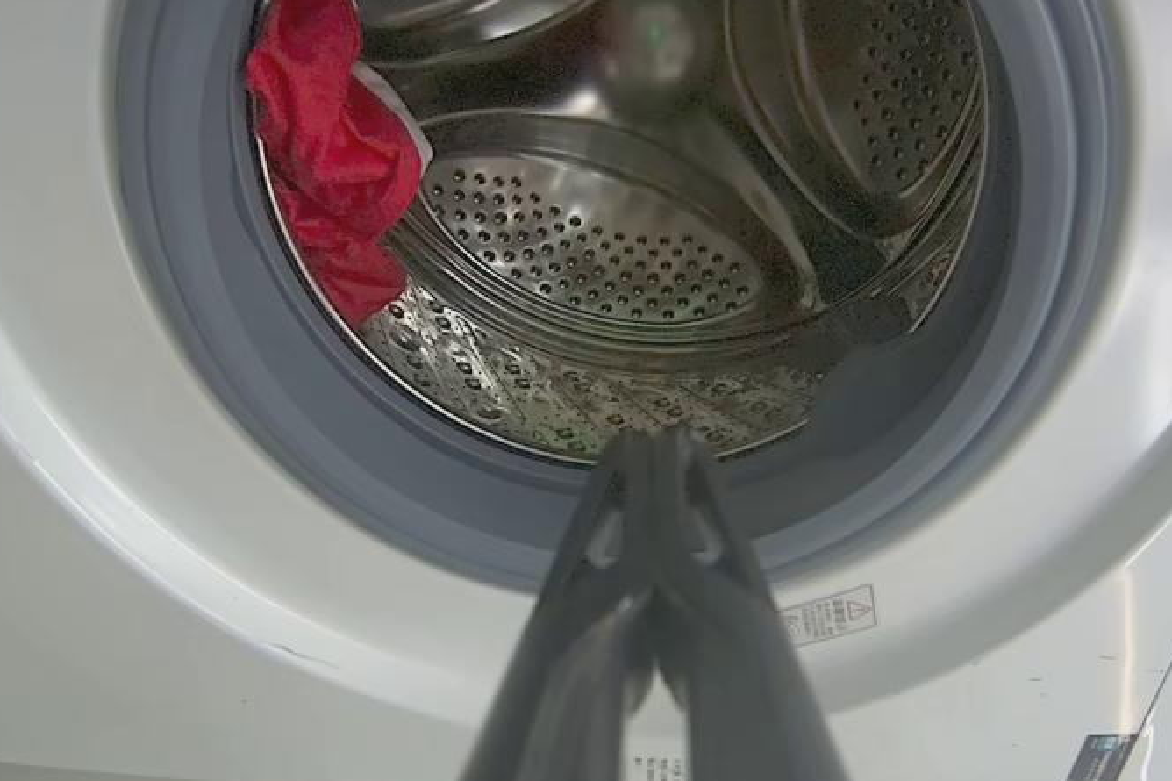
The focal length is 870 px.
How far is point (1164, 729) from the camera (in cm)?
41.2
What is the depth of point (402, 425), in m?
0.41
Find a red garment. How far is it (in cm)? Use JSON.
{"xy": [335, 136], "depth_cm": 38.9}
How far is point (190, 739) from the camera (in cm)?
45.0
